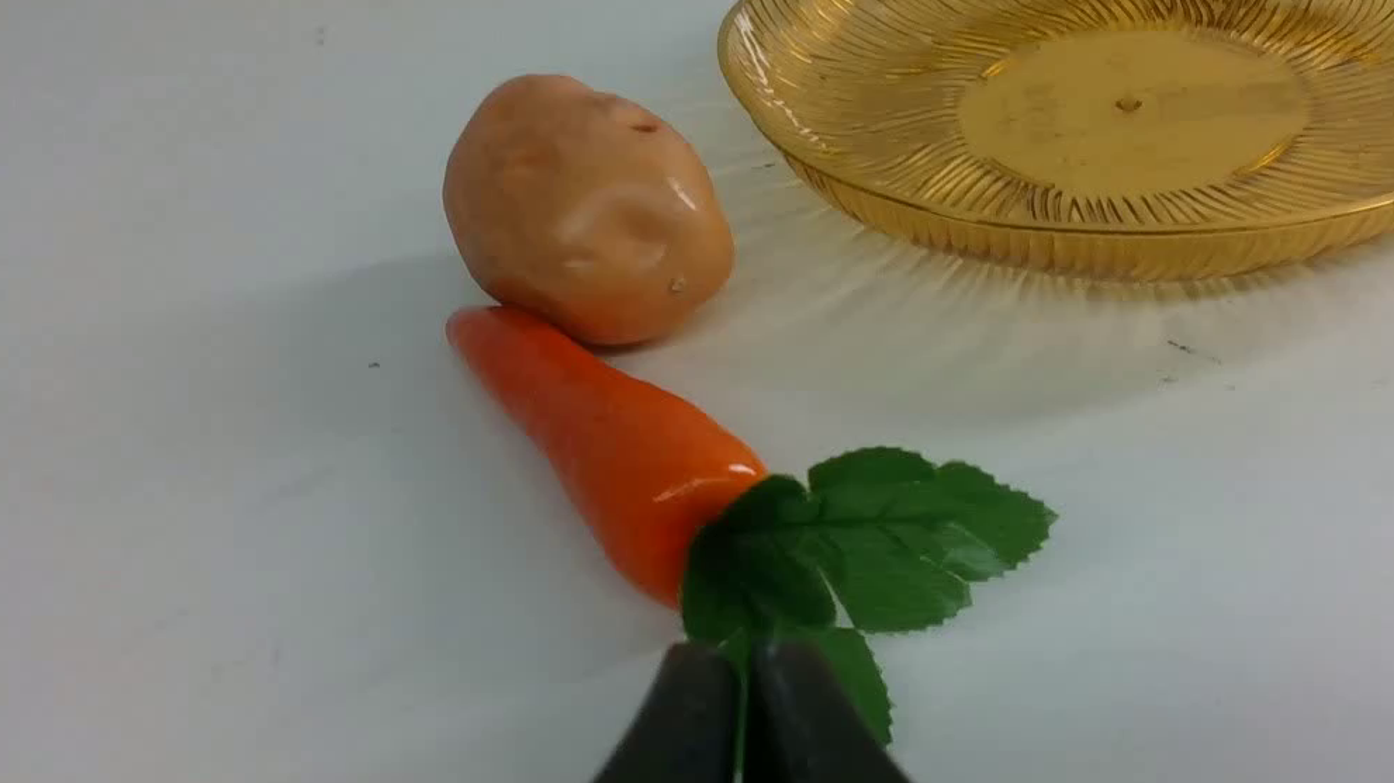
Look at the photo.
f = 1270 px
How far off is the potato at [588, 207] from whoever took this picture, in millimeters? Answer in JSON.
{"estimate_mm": 325}
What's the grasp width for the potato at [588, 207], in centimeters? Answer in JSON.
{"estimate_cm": 8}
